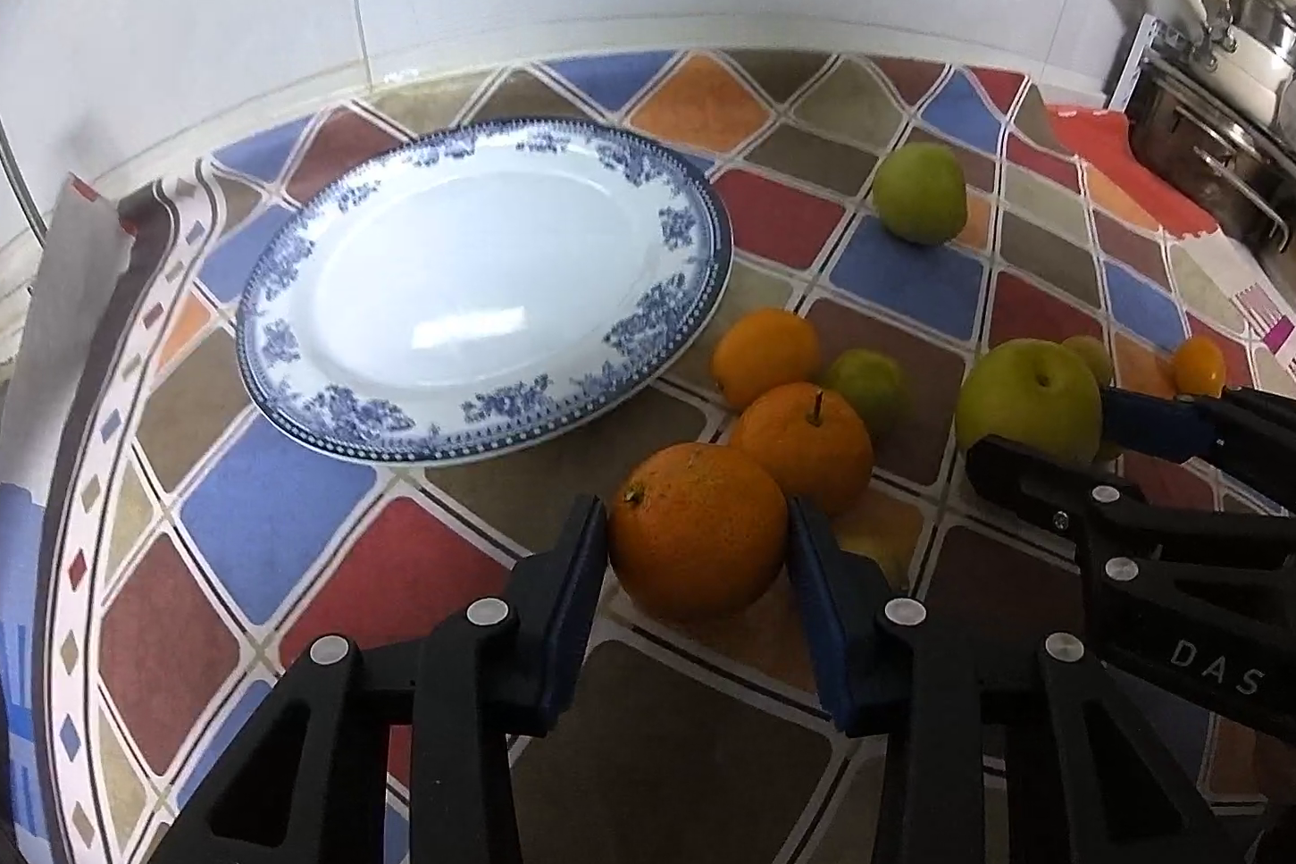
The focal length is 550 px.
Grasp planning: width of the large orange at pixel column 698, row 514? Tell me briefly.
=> 36 mm, roughly.
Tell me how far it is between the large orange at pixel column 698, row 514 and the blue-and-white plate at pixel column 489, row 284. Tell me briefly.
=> Just about 146 mm.
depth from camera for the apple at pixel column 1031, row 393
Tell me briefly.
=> 135 mm or so.
